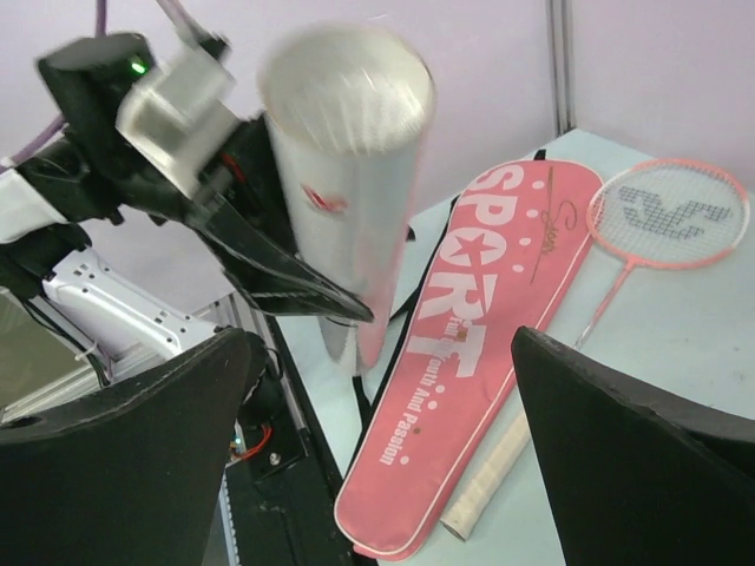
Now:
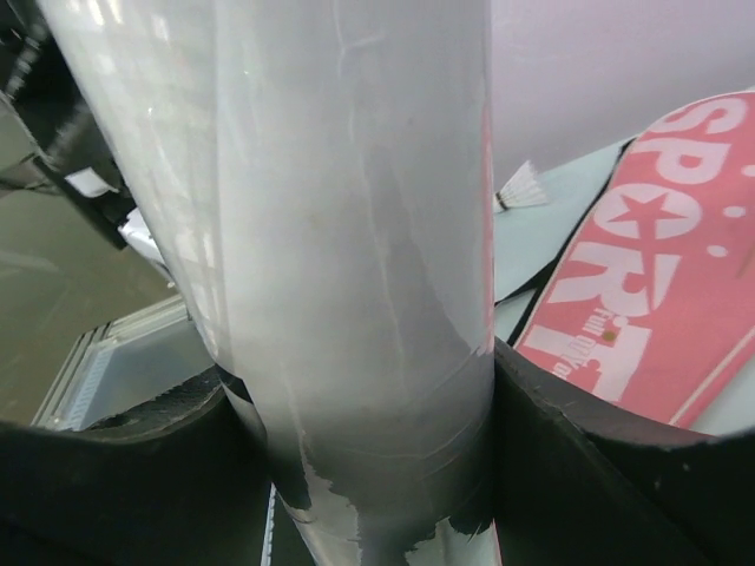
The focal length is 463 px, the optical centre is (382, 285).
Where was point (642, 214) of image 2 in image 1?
[470, 248]
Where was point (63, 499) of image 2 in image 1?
on the gripper
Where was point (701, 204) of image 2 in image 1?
[505, 238]
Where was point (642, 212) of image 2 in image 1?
[470, 247]
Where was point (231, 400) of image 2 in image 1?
on the gripper
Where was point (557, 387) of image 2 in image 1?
on the gripper
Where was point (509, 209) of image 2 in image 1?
hidden
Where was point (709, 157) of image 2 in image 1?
[506, 206]
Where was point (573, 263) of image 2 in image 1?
[431, 288]
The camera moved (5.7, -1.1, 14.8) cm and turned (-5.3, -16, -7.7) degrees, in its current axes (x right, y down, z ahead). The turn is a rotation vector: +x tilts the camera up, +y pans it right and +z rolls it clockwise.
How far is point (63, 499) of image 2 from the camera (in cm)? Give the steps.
In image 1: it moves with the camera, so can't triangulate
Estimated depth ≈ 4.9 cm
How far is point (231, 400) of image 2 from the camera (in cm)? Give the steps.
In image 1: it moves with the camera, so can't triangulate
Estimated depth ≈ 9.1 cm
